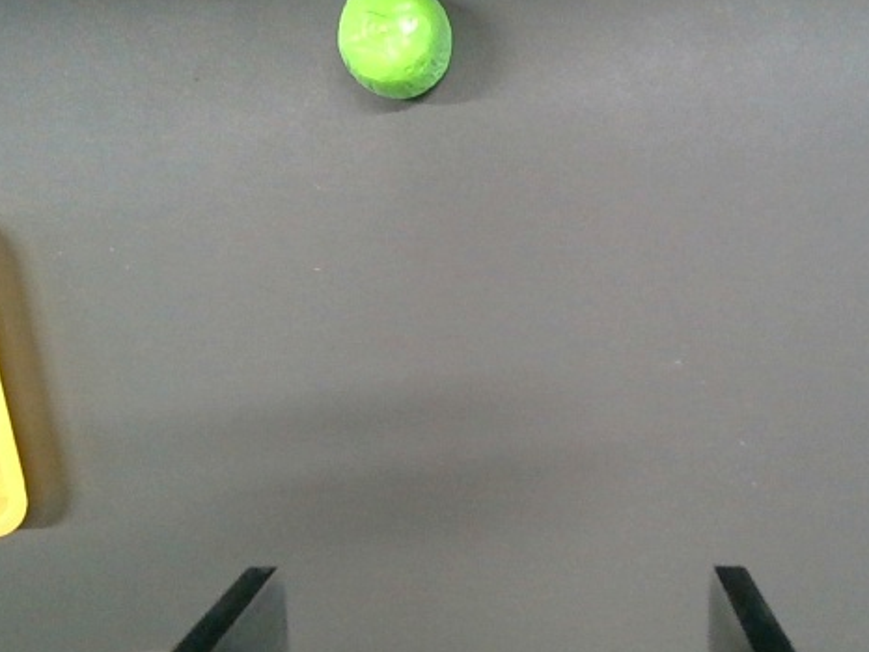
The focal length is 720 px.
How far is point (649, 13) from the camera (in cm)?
50.6
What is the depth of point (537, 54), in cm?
51.5
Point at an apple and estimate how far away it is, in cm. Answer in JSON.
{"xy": [398, 40], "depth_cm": 45.4}
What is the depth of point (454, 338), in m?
0.56
